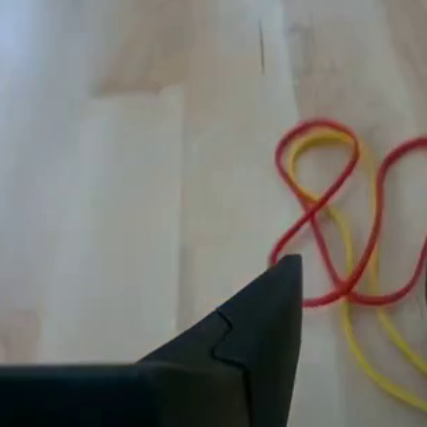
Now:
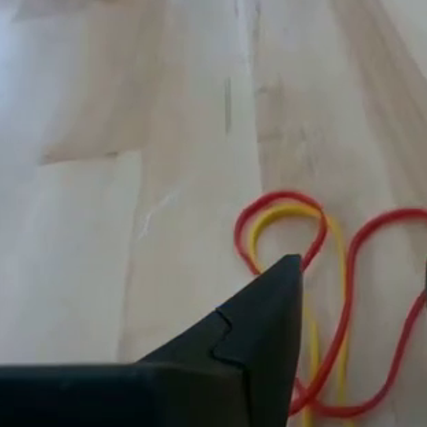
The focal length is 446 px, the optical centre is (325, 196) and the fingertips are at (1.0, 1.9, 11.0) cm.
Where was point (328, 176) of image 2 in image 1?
[359, 105]
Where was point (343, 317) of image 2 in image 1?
[375, 226]
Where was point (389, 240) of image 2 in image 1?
[414, 163]
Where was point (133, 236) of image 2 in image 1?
[183, 163]
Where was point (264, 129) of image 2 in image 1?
[297, 66]
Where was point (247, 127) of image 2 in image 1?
[281, 64]
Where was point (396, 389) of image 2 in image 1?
[421, 282]
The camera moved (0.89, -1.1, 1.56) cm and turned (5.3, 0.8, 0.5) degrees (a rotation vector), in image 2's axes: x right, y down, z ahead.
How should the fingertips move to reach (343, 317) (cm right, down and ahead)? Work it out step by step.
Same point in image 1: (375, 226)
Lens distortion: small
With the camera's turn undone = (375, 226) rotated by (-5.3, -0.8, -0.5) degrees = (370, 267)
Shift in y = 267 - 317 = -50 px
Pixels from centre = 267 - 196 = 71 px
Depth = (focal length × move down - pixels from centre × move ahead) / shift = (446 × (-1.1) - 71 × 1.56) / (-50) = (-490.6 - 110.76) / (-50) = -601.36 / (-50) = 12.0 cm
Right of the camera = (x - centre x) × depth / focal length = (343 - 325) × 12.0 / 446 = 0.5 cm
Down from the camera = (y - centre y) × depth / focal length = (317 - 196) × 12.0 / 446 = 3.3 cm
Offset = (right, down, depth) - fingertips = (0.5, 3.3, 12.0) - (1.0, 1.9, 11.0) = (-0.5, 1.4, 1.0) cm
Between the fingers? maybe
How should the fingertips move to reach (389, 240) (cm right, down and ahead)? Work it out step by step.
Same point in image 1: (414, 163)
Lens distortion: small
With the camera's turn undone = (414, 163) rotated by (-5.3, -0.8, -0.5) degrees = (407, 204)
Shift in y = 204 - 240 = -36 px
Pixels from centre = 204 - 196 = 8 px
Depth = (focal length × move down - pixels from centre × move ahead) / shift = (446 × (-1.1) - 8 × 1.56) / (-36) = (-490.6 - 12.48) / (-36) = -503.08 / (-36) = 14.0 cm
Right of the camera = (x - centre x) × depth / focal length = (389 - 325) × 14.0 / 446 = 2.0 cm
Down from the camera = (y - centre y) × depth / focal length = (240 - 196) × 14.0 / 446 = 1.4 cm
Offset = (right, down, depth) - fingertips = (2.0, 1.4, 14.0) - (1.0, 1.9, 11.0) = (1.0, -0.5, 3.0) cm
Between the fingers? no
